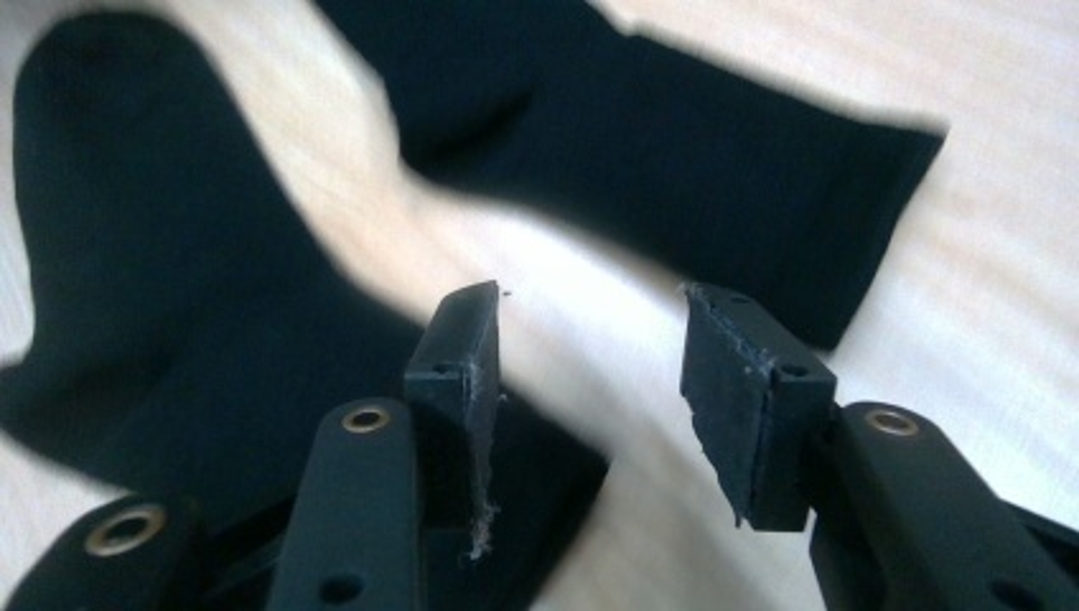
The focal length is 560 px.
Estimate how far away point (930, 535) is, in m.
0.049
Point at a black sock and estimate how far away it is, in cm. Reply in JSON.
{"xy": [563, 118], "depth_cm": 17.2}
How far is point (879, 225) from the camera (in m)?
0.144
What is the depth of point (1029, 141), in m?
0.150
